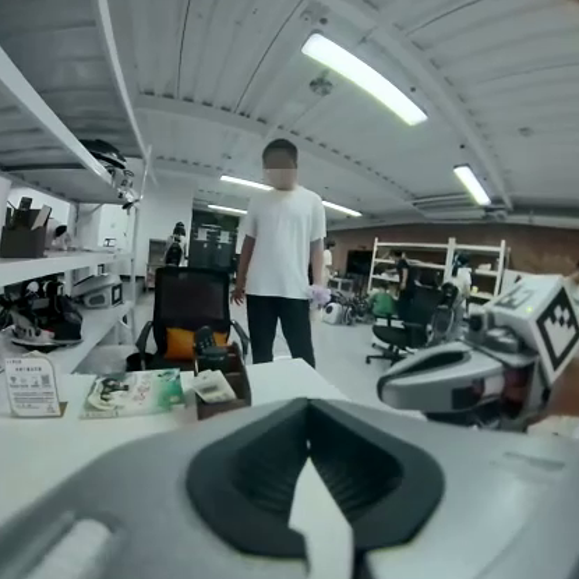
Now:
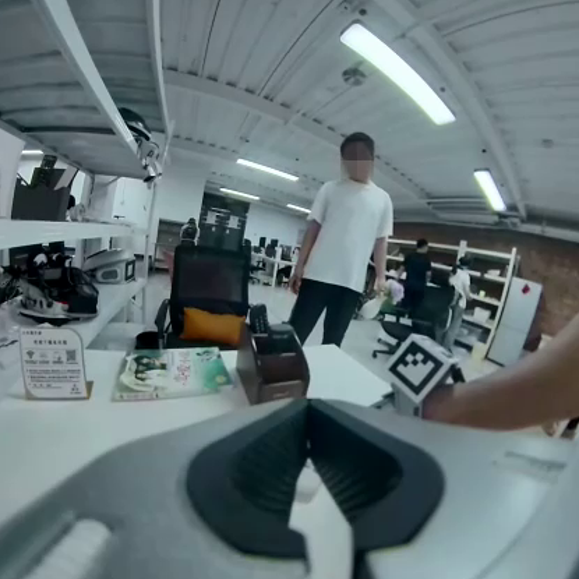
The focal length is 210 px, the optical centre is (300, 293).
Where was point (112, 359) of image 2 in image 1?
[85, 382]
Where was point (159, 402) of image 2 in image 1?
[120, 419]
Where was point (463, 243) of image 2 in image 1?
[452, 240]
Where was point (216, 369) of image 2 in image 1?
[173, 389]
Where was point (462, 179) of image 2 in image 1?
[444, 176]
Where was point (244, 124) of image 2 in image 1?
[225, 142]
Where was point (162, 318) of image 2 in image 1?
[144, 340]
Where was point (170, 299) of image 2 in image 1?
[153, 320]
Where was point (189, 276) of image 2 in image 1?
[170, 297]
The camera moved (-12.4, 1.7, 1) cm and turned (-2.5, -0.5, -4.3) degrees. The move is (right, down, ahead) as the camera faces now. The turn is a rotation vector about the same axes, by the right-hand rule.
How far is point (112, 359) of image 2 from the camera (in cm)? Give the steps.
In image 1: (85, 382)
Lens distortion: too large to triangulate
Estimated depth: about 34.6 cm
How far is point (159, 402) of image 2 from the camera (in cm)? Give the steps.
In image 1: (120, 419)
Lens distortion: too large to triangulate
Estimated depth: about 29.8 cm
